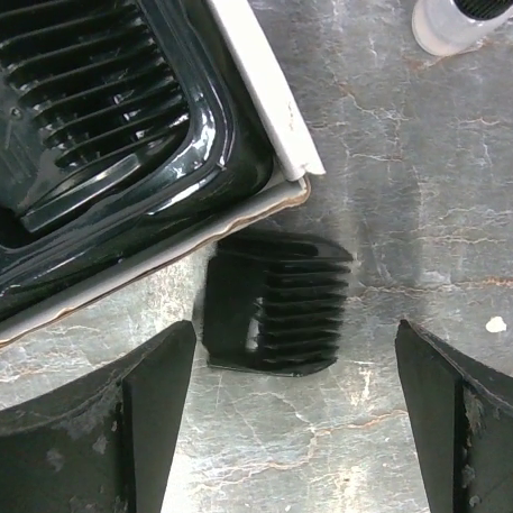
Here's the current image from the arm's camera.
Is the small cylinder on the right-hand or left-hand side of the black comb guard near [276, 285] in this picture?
right
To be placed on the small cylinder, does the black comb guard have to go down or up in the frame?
up
